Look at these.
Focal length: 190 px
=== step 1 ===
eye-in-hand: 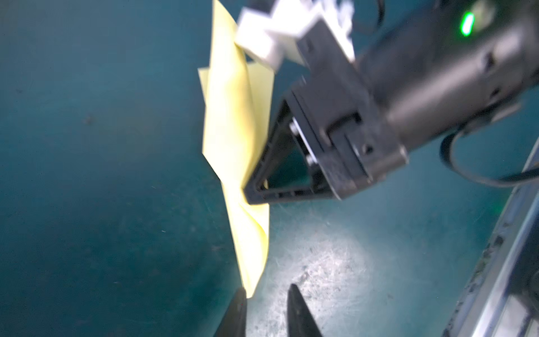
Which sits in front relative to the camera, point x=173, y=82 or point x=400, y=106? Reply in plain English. Checking point x=173, y=82 against point x=400, y=106, the one with less depth is point x=400, y=106.
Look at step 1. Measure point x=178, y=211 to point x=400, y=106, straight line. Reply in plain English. Straight-line distance, point x=178, y=211 to point x=400, y=106: 160 mm.
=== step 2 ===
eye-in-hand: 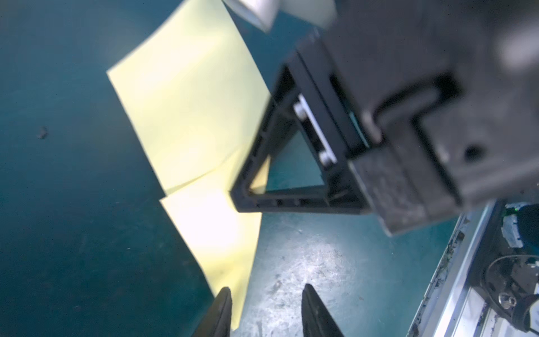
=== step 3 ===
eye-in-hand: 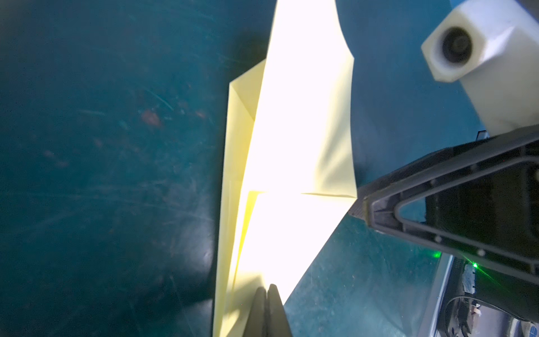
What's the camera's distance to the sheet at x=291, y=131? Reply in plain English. The sheet at x=291, y=131 appears at a camera distance of 100 mm.
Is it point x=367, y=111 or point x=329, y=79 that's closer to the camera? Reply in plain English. Comparing point x=367, y=111 with point x=329, y=79, the nearer to the camera is point x=329, y=79.
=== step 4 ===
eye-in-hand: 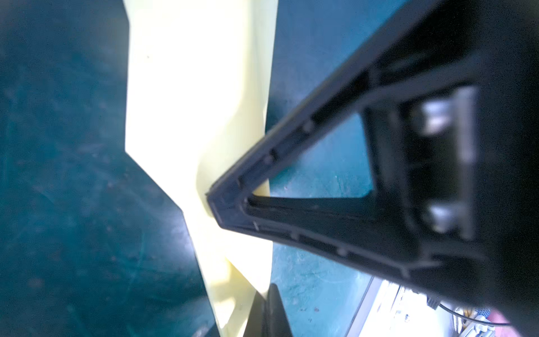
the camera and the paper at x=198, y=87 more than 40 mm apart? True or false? true
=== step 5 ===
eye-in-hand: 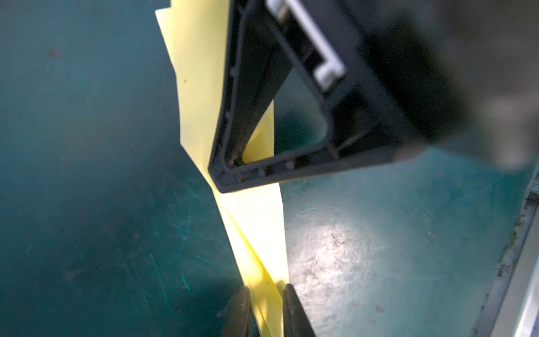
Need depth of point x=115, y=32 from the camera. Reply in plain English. Relative to the camera, point x=115, y=32 sits at a depth of 116 mm.
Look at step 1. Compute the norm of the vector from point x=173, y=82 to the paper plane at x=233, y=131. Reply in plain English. The direct distance between point x=173, y=82 and the paper plane at x=233, y=131 works out to 80 mm.
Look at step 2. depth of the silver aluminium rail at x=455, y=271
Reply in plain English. Along the camera's viewing axis, the silver aluminium rail at x=455, y=271 is 189 mm out.
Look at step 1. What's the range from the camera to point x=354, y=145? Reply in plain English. Measured from the camera, point x=354, y=145 is 77 mm away.
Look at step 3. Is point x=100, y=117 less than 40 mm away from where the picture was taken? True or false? false
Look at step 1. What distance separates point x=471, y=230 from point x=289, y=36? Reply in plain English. Point x=471, y=230 and point x=289, y=36 are 240 mm apart.
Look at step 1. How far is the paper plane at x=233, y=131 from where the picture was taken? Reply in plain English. Relative to the camera, the paper plane at x=233, y=131 sits at a depth of 157 mm.
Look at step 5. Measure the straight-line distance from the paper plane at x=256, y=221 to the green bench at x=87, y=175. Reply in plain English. The distance from the paper plane at x=256, y=221 to the green bench at x=87, y=175 is 93 mm.
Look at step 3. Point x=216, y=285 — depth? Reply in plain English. The camera sees point x=216, y=285 at a depth of 89 mm.
